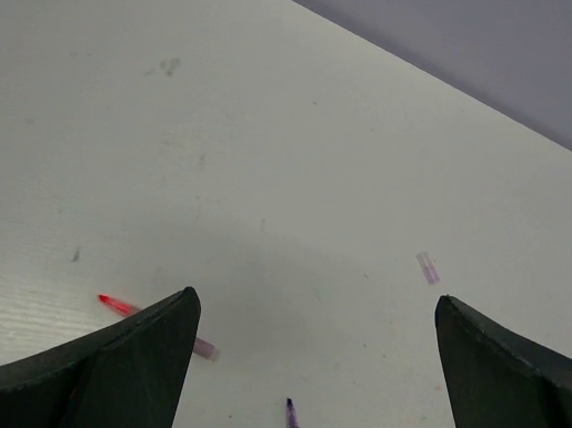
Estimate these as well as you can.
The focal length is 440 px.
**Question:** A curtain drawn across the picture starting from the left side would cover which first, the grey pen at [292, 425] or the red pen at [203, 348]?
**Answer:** the red pen

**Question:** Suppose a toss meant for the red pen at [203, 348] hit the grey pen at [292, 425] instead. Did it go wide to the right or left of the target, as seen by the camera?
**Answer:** right

